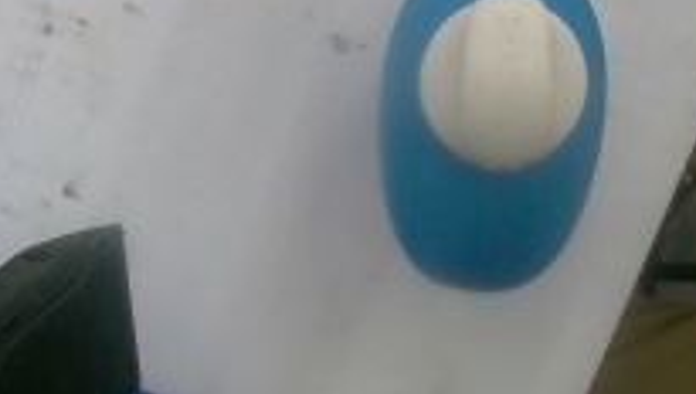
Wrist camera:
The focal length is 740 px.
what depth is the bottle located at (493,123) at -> 5.5 inches.
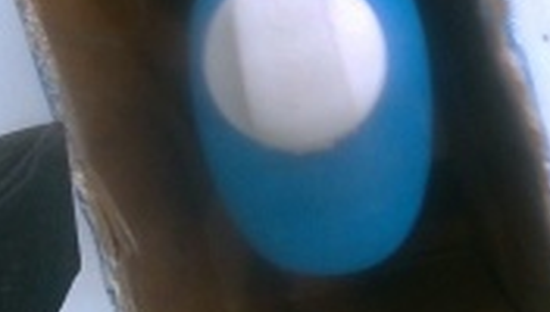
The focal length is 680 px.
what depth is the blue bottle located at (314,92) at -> 4.6 inches.
